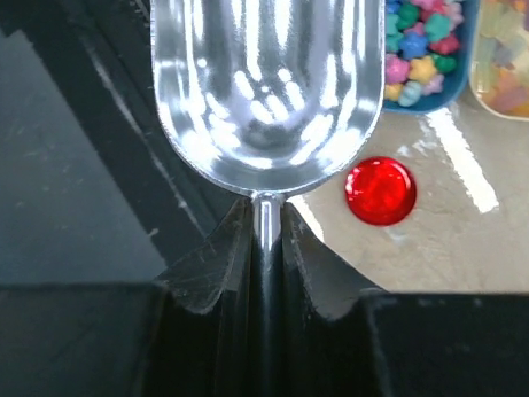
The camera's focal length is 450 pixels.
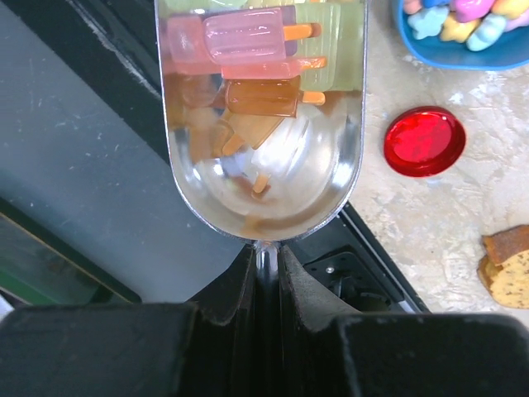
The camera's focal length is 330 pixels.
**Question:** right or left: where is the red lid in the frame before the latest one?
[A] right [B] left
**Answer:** A

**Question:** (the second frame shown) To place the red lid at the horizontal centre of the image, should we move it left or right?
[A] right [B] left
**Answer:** B

